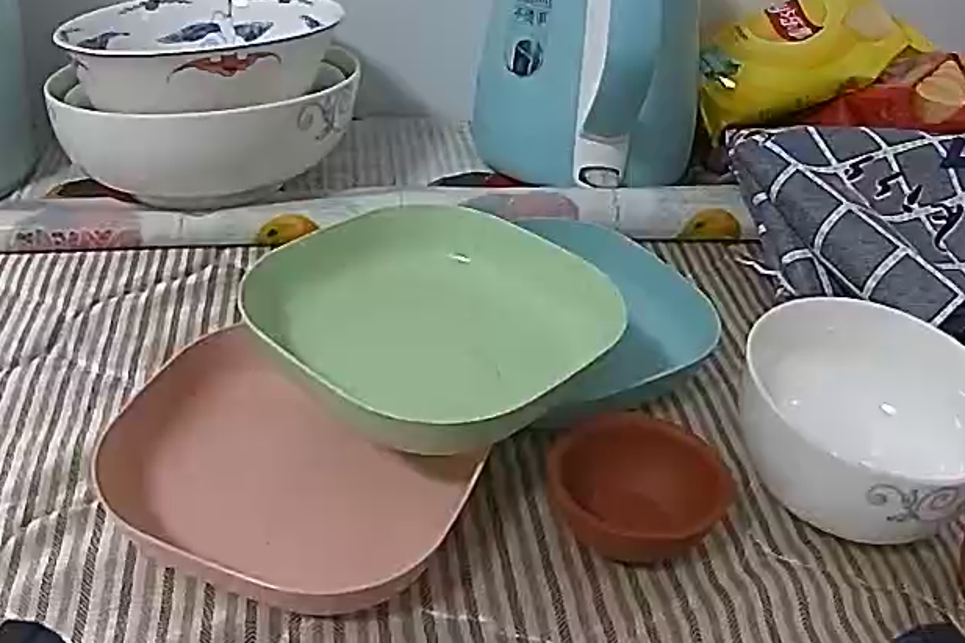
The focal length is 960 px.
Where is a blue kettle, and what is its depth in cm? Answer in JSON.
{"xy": [587, 71], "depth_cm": 53.3}
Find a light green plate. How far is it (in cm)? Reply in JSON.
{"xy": [438, 324], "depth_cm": 41.6}
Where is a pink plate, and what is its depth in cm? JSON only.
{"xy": [230, 473], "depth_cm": 37.3}
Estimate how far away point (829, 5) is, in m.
0.628
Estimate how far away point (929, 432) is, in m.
0.390
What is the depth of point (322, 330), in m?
0.408
